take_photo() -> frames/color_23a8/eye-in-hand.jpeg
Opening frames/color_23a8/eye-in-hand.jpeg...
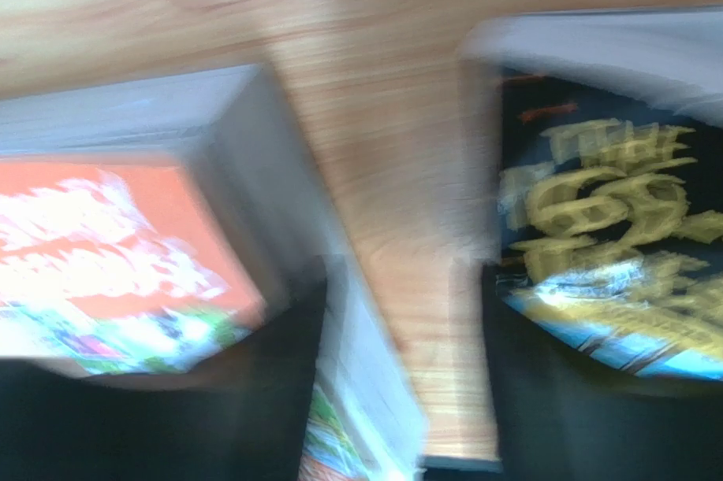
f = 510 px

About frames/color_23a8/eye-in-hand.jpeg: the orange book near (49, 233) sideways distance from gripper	0.087 m left
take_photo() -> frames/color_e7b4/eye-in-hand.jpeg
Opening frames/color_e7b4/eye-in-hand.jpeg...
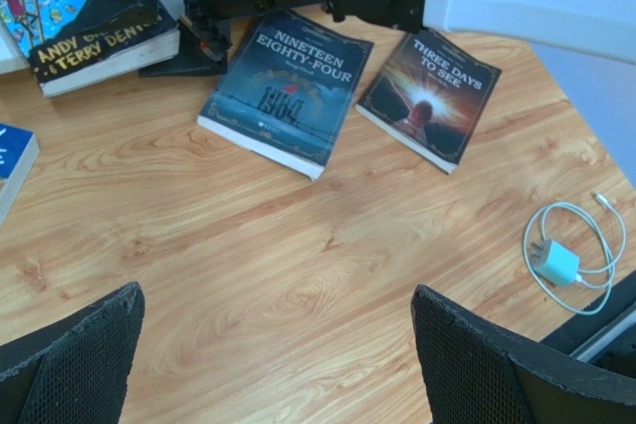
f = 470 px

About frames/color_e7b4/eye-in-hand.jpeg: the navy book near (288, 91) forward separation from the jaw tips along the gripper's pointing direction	0.384 m
